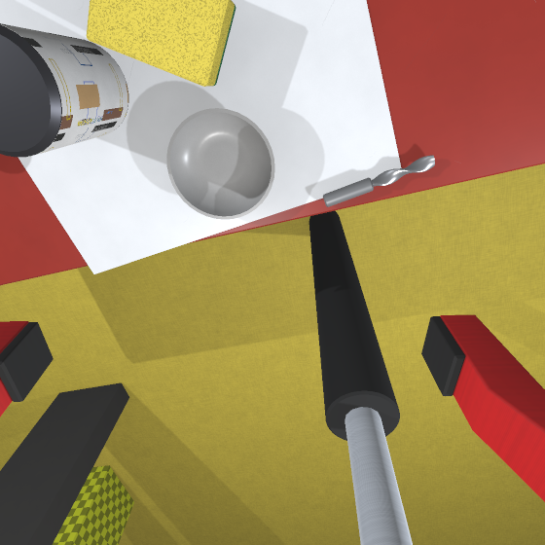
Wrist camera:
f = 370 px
Query: Report the depth value at the bowl located at (220, 163). Give it in inches.
Result: 13.2 in
Query: what is distance between the sponge located at (165, 33) and the can located at (55, 91)
Give it in inches.
Result: 3.6 in
Query: camera to the can located at (55, 91) distance pls
Give it in inches.
Result: 8.6 in
Query: Camera-to-sponge located at (165, 33) range in inches?
Result: 10.3 in
Query: Is the surface at (27, 189) less than 20 in from the camera? (Y/N)
Result: Y
Query: how far away is the surface at (249, 485) from the camera in this shot
Give it in inches.
Result: 65.8 in
Query: Please compare the surface at (114, 148) and the surface at (63, 504) and say which is nearer to the camera.
Result: the surface at (114, 148)
